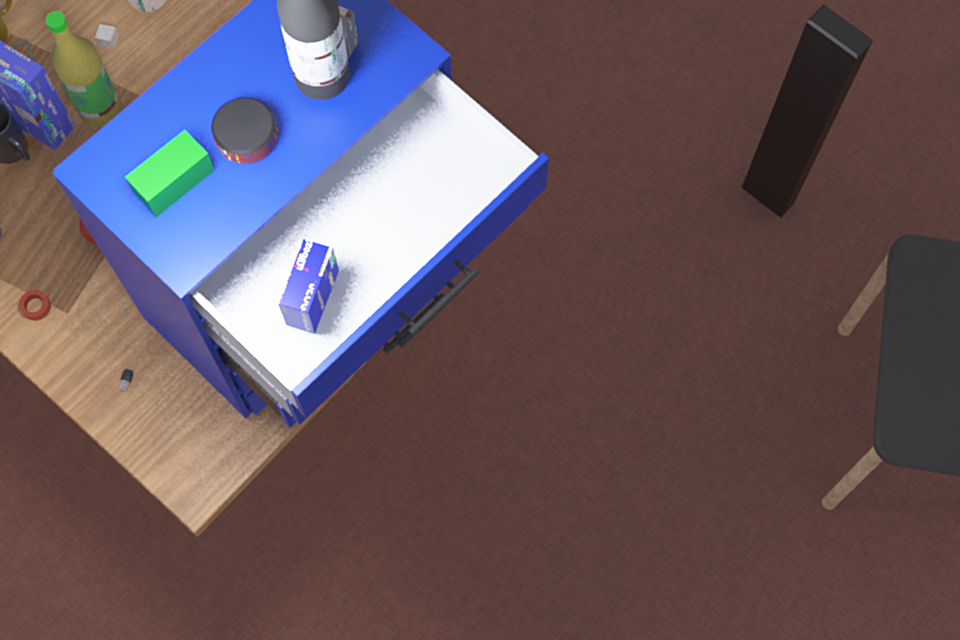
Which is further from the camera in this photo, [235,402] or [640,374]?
[640,374]

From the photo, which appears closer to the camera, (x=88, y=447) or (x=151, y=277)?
(x=151, y=277)

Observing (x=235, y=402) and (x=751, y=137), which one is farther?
(x=751, y=137)

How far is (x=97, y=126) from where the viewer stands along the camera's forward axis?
2.622m

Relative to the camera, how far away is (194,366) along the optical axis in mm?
2455

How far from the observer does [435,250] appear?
2.057 m

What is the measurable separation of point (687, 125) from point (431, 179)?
4.472 ft

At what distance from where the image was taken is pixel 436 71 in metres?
2.063

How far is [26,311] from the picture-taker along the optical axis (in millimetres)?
2491

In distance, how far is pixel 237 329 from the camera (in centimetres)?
201.8

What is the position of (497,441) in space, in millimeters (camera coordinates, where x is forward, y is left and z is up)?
(3079, -36, -252)

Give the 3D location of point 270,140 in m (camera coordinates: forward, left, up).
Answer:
(1.961, 0.276, 0.237)

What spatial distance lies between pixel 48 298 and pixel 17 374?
680 mm

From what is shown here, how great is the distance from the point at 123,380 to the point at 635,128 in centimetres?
138.0

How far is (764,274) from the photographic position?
3.205 metres

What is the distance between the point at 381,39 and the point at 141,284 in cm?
49.9

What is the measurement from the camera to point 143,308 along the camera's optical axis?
2.388 m
